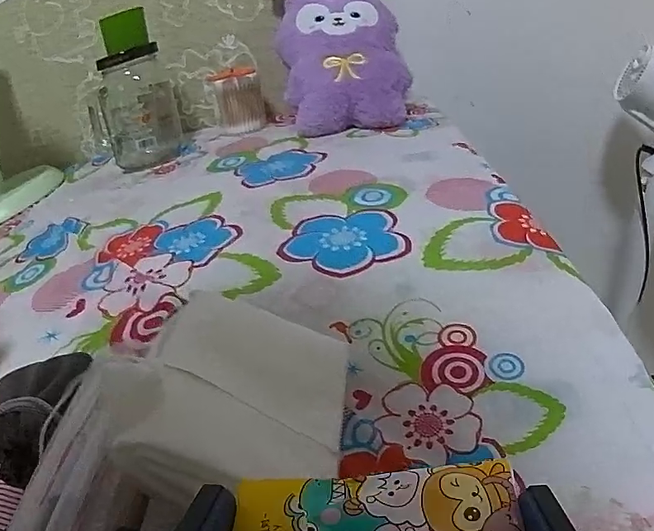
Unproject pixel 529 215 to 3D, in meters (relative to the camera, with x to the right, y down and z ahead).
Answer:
(0.133, -0.037, 0.320)

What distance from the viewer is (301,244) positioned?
12.59 inches

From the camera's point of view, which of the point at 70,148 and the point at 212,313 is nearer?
the point at 212,313

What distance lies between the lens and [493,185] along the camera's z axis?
0.369 metres

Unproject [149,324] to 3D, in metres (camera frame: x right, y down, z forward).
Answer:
(-0.099, 0.029, 0.270)

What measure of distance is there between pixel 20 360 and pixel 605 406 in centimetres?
31.1

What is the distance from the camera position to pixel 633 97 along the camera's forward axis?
20.33 inches

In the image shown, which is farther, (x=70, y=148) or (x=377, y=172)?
(x=70, y=148)

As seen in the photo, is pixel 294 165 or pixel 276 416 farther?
pixel 294 165

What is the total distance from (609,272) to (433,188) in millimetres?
609

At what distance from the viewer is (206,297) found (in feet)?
0.622

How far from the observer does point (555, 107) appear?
67.2 centimetres

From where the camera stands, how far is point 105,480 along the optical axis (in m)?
0.129

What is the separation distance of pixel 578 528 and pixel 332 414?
0.092 m

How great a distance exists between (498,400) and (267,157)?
1.227ft

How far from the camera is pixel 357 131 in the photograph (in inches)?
21.09

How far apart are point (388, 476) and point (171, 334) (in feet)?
0.311

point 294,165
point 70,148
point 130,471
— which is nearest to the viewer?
point 130,471

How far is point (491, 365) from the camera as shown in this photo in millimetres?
202

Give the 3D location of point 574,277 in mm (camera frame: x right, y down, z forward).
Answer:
(132, 3, 250)

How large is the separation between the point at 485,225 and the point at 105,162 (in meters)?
0.535

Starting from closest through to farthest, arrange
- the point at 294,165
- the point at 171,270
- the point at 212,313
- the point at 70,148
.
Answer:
the point at 212,313 < the point at 171,270 < the point at 294,165 < the point at 70,148

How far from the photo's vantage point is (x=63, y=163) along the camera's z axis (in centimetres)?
68.9
